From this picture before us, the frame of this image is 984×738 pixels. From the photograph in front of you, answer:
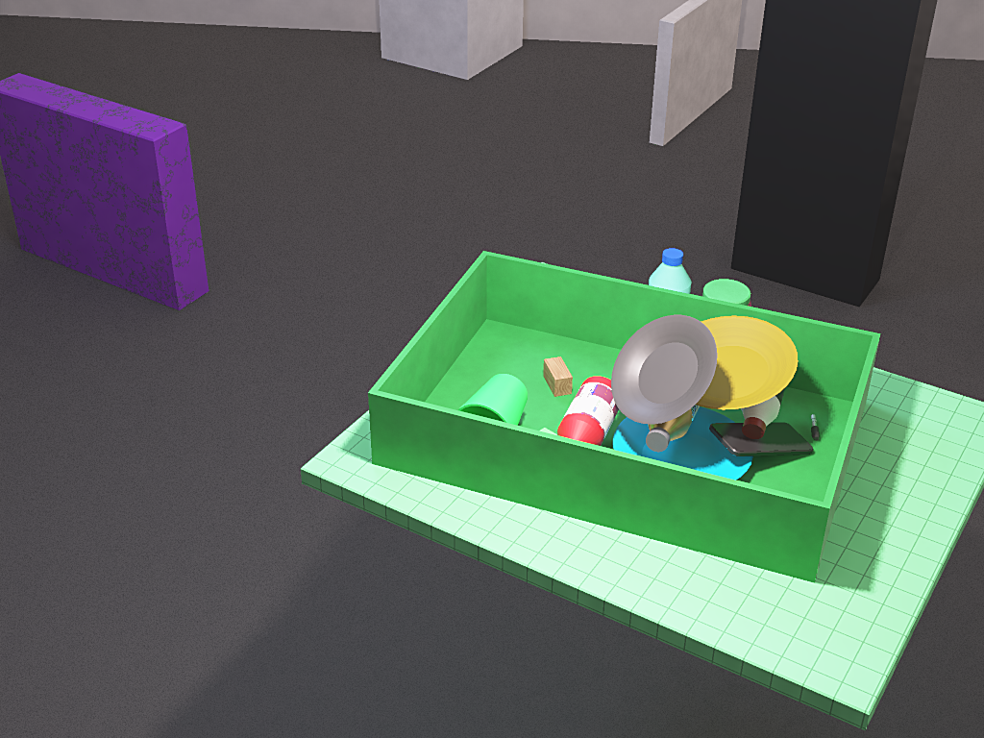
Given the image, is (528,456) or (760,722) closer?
(528,456)

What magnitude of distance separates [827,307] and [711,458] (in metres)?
1.83

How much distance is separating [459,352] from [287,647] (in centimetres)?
82.2

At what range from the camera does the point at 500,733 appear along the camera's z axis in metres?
2.34

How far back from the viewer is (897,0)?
3.06 metres

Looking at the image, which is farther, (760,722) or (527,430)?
(760,722)

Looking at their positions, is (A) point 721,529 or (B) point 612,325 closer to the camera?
(A) point 721,529

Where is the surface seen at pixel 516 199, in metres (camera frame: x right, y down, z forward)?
(0.074, -0.513, 3.991)

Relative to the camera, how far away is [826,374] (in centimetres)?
190.6

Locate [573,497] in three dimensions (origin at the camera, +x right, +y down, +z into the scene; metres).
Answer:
(0.104, 0.164, 1.687)

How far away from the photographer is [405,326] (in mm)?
3416

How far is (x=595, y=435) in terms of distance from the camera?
1.73 metres

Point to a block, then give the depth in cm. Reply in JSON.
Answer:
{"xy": [557, 377], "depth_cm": 190.5}

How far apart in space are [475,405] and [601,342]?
0.29 metres

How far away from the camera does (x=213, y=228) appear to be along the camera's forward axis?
150.82 inches

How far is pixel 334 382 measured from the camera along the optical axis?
320.8 centimetres

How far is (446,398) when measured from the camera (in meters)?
1.91

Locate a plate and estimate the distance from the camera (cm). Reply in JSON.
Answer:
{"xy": [664, 369], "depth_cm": 176.4}

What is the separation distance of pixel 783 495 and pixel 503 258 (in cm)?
64.1
